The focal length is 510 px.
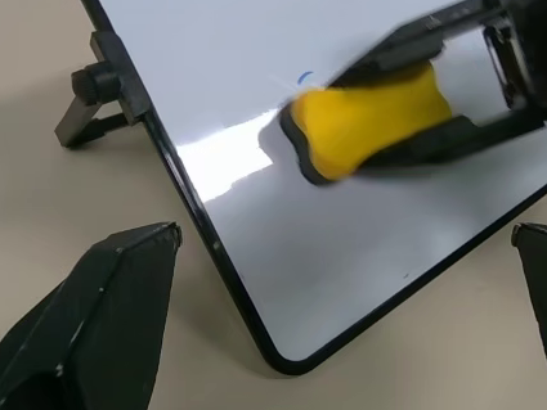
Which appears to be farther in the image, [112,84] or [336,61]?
[336,61]

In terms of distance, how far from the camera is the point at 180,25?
7.70 inches

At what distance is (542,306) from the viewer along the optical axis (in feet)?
0.301

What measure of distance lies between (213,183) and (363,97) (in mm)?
67

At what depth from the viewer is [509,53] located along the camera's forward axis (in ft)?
0.584

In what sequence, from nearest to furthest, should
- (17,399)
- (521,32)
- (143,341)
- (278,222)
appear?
1. (17,399)
2. (143,341)
3. (521,32)
4. (278,222)

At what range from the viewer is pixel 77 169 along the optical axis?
0.273 metres

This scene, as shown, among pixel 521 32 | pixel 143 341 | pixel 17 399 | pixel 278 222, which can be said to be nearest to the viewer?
pixel 17 399

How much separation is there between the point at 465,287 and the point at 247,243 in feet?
0.362

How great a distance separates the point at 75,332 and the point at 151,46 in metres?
0.147

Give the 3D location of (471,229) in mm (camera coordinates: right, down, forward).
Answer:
(93, 11, 233)

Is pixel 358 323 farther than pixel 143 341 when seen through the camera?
Yes

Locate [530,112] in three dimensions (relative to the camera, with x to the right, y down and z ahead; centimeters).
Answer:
(9.3, -3.3, 17.7)

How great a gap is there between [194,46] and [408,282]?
0.129 m

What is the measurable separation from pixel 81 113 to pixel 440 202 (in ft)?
0.534

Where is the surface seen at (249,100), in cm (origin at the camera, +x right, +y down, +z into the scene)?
(-0.9, -4.1, 20.1)

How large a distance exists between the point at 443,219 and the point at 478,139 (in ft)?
0.174

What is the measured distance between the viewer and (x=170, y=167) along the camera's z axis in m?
0.184

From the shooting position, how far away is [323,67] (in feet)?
0.716

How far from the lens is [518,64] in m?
0.175

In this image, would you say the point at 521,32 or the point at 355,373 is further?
the point at 355,373

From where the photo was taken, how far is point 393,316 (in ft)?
0.715

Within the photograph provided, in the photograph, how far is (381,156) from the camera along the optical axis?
19.7cm
